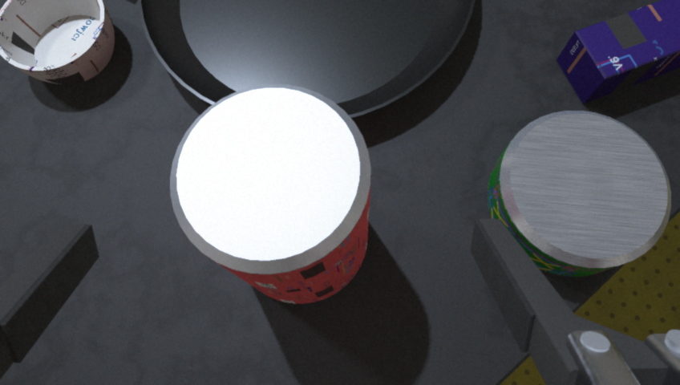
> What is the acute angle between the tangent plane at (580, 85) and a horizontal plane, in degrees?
90°.
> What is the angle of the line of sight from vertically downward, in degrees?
18°.
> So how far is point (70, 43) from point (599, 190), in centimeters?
33.0 cm.
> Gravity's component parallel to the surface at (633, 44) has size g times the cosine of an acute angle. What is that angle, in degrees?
90°.
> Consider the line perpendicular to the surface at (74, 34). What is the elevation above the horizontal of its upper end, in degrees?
90°.
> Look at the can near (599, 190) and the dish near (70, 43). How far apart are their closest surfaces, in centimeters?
24.4 cm.
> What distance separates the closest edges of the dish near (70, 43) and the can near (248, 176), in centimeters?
12.9 cm.
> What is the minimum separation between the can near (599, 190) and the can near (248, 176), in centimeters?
6.9 cm.
